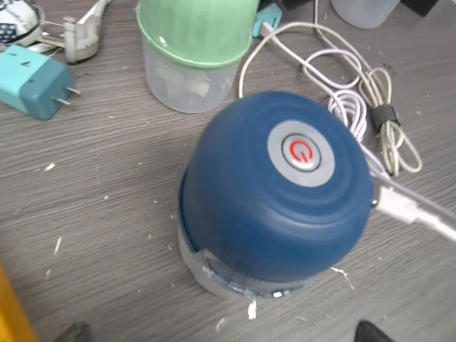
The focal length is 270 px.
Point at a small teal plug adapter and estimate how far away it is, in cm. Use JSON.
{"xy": [25, 79], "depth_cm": 19.6}
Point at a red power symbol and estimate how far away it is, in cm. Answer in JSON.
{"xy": [298, 141], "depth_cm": 11.0}
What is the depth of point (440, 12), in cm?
47.5
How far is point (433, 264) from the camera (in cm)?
23.9
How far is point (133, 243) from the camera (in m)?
0.19
